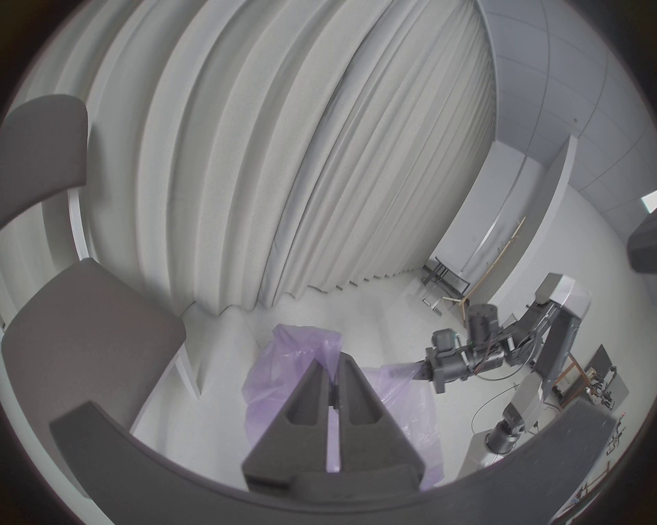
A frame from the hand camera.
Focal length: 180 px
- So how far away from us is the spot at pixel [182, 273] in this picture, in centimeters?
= 56.5
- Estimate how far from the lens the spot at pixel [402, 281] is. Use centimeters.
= 216.8
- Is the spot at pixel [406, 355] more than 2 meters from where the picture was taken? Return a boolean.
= false
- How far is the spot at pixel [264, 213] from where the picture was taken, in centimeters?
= 63.2
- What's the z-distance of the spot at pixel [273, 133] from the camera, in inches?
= 19.5
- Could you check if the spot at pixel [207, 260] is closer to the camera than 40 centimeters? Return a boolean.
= false
